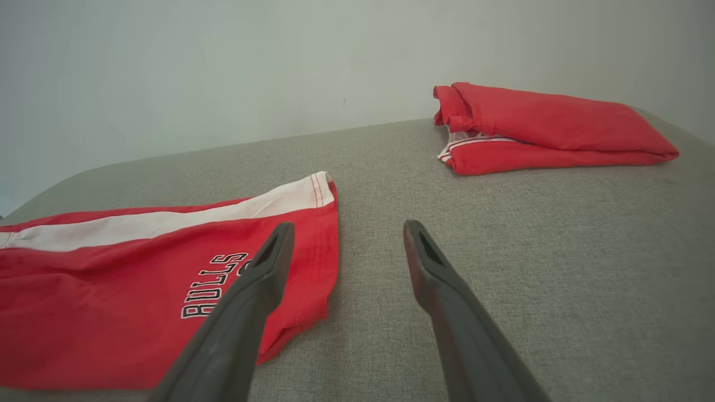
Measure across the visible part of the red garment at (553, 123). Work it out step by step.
Physical span ≈ 19.1 cm
Edges: (448, 129), (643, 118)
Span in the image = √((643 − 448)² + (129 − 118)²) = 195 px
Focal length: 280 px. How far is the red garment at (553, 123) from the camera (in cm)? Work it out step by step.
Distance = focal length × physical span / span in the image = 280 × 19.1 / 195 = 27.4 cm
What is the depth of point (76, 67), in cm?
53.1
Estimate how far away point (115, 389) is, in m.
0.14
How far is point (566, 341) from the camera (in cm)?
14.0
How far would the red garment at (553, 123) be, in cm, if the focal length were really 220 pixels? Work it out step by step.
Distance = focal length × physical span / span in the image = 220 × 19.1 / 195 = 21.5 cm
